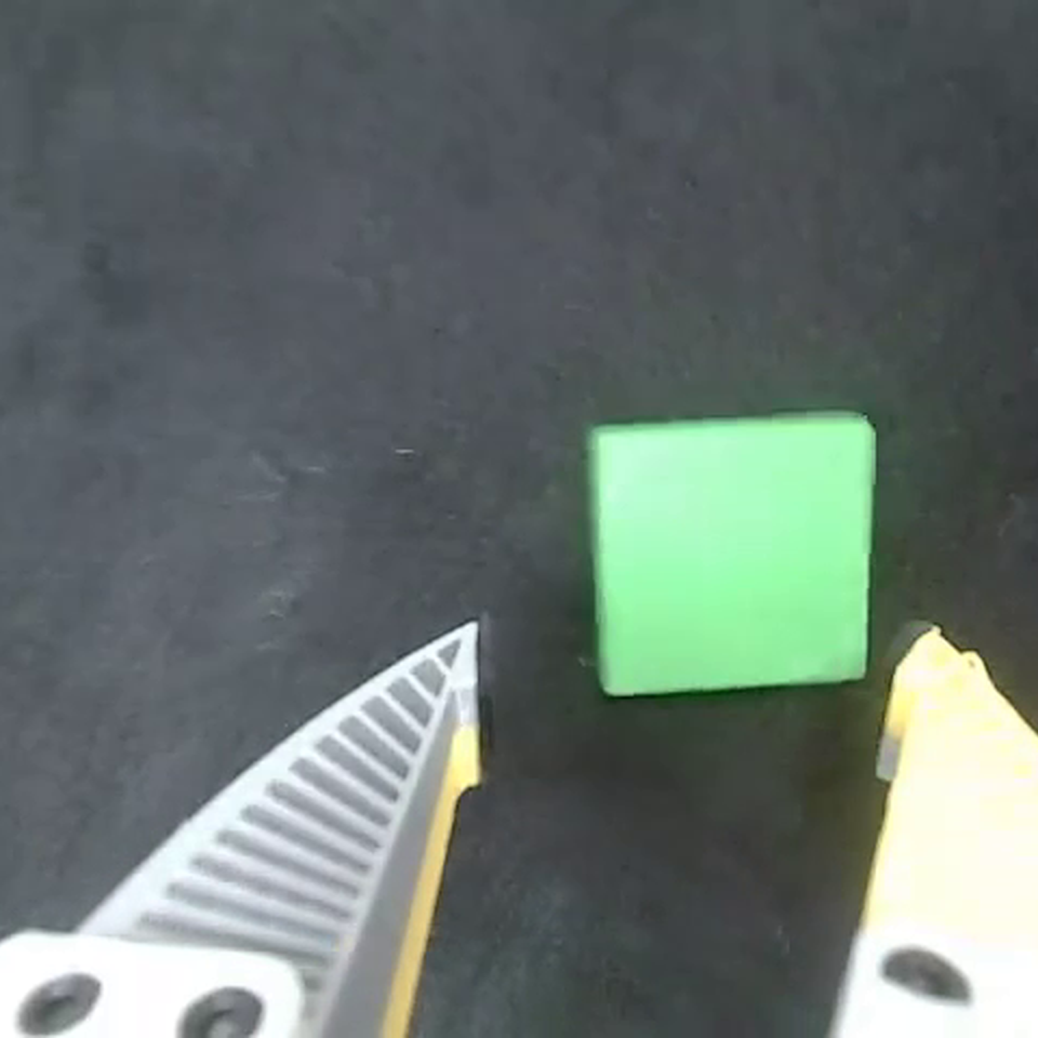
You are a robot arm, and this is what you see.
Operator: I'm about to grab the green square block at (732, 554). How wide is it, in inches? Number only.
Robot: 1.5
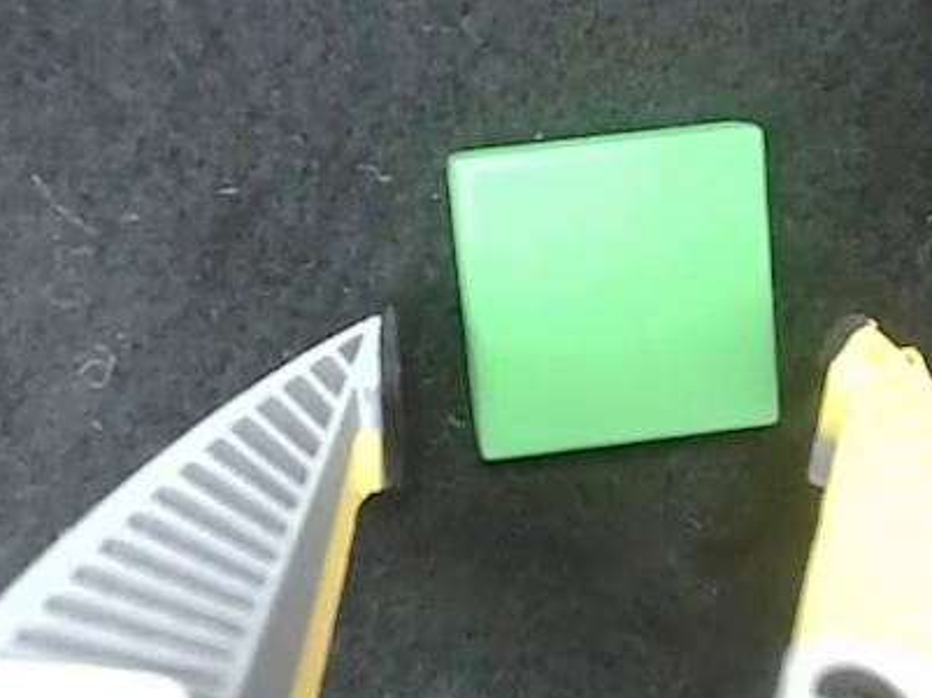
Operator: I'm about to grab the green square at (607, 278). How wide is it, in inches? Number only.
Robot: 1.5
